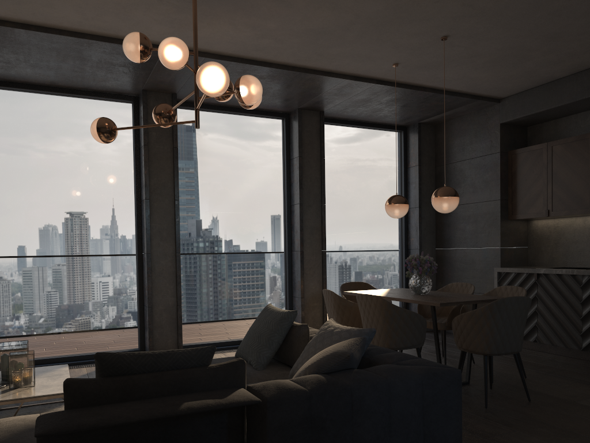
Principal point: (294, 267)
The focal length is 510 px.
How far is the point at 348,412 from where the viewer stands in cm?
233

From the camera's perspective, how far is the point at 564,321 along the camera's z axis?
18.3 feet

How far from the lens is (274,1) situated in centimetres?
379

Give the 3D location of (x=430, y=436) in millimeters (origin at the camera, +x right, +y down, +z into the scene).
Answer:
(670, 836, 2524)

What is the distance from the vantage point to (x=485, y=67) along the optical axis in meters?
5.23

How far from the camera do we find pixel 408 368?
8.47 ft

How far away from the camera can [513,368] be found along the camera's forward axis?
16.6 feet

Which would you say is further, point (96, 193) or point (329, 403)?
point (96, 193)

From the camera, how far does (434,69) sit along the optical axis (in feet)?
17.3

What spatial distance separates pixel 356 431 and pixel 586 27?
160 inches

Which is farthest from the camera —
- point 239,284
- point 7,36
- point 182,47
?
point 239,284

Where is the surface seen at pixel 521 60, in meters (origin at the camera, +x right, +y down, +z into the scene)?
(2.25, -2.06, 5.05)

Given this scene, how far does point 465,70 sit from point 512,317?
9.43 ft

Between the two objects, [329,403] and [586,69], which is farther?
[586,69]

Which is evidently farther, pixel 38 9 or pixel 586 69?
pixel 586 69

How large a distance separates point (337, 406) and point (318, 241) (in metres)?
4.46

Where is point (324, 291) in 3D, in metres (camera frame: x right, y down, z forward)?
(0.28, 0.22, 4.84)

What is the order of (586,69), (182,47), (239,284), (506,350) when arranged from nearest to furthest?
(182,47) → (506,350) → (586,69) → (239,284)

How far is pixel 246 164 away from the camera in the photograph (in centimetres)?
647

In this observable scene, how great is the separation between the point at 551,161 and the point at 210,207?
4061 millimetres

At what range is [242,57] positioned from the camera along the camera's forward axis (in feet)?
16.0

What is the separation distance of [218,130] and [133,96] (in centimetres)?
105

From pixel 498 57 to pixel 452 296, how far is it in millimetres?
2403
